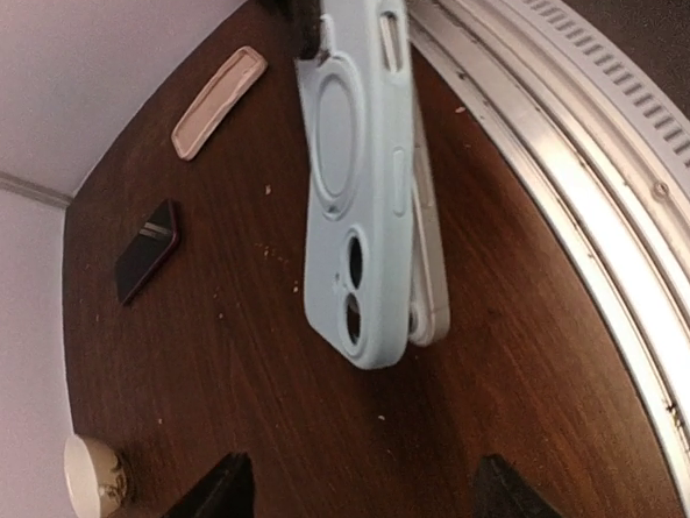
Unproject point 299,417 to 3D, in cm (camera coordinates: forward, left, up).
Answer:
(28.2, 3.6, -12.1)

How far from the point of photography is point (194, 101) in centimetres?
45.9

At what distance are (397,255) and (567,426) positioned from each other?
0.17 metres

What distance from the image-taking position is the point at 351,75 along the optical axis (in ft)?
0.37

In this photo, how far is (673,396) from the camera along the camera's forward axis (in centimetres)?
15.8

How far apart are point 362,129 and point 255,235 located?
0.26 meters

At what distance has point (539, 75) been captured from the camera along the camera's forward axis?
24.3 centimetres

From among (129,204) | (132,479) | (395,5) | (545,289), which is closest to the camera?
(395,5)

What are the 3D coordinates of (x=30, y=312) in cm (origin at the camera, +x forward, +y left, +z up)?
(55.9, 57.9, -9.1)

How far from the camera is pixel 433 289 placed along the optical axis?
0.12 meters

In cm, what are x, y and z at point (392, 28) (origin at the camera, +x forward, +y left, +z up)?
(9.9, -1.3, 6.6)

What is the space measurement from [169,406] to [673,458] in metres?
0.44

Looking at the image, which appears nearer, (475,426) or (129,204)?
(475,426)

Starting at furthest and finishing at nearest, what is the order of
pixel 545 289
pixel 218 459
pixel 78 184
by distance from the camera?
pixel 78 184 → pixel 218 459 → pixel 545 289

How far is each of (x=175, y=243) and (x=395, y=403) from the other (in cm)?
29.7

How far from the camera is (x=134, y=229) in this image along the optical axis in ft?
1.59

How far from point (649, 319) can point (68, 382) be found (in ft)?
2.50

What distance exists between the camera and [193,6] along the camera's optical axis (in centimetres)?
52.5

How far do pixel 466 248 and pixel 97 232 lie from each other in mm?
586

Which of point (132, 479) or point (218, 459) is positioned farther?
point (132, 479)

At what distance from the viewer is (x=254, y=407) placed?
1.008 ft

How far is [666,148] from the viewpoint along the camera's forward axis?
18.6 cm

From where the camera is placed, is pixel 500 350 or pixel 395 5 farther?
pixel 500 350
